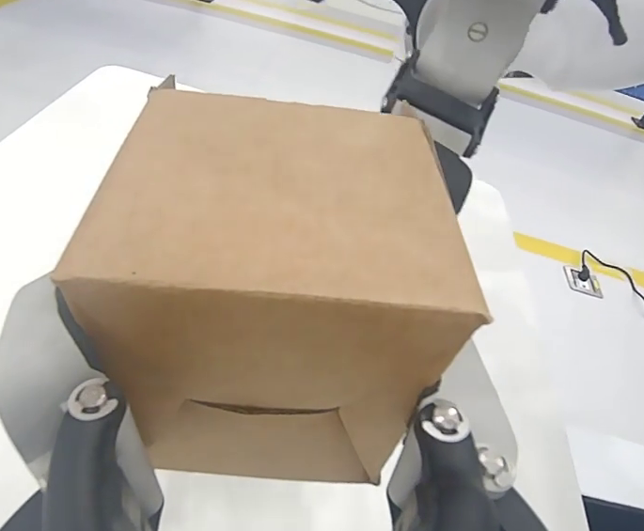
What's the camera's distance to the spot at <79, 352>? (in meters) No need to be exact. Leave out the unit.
0.09
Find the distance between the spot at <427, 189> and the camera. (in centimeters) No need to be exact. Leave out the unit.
12
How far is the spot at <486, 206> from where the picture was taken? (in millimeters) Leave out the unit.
637
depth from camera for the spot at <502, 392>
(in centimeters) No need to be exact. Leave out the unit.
41
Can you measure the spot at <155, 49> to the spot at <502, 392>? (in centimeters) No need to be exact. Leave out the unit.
233
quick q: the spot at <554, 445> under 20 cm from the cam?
nope
